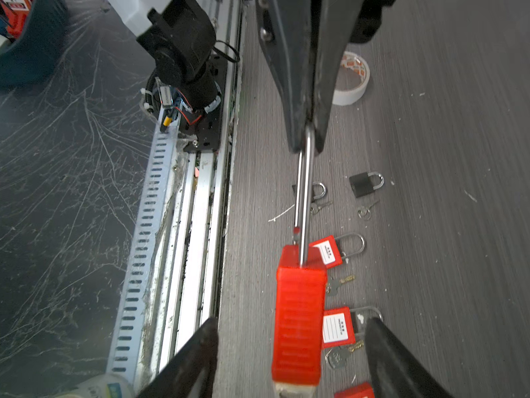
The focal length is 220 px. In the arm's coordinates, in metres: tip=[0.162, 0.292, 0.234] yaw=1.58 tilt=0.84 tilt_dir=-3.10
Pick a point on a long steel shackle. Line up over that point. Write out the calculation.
Long steel shackle: at (304, 193)
Where the gripper would land: (291, 328)
Gap right in the image ≈ 0.006 m
Gap up in the image ≈ 0.051 m
Image right, in the arm's axes = (cos(yaw), sin(yaw)) = (cos(1.58), sin(1.58)) = (-0.009, 1.000)
Image up, in the arm's axes = (-sin(yaw), cos(yaw)) = (-1.000, -0.009)
Move = gap right × image right + gap up × image up = 0.006 × (-0.009, 1.000) + 0.051 × (-1.000, -0.009) = (-0.051, 0.006) m
Target = tip + move = (0.162, 0.292) + (-0.051, 0.006) = (0.111, 0.298) m
Length of the move = √((-0.051)² + 0.006²) = 0.051 m
Lined up to begin with (within 0.02 m)? 0.051 ≥ 0.02, so no
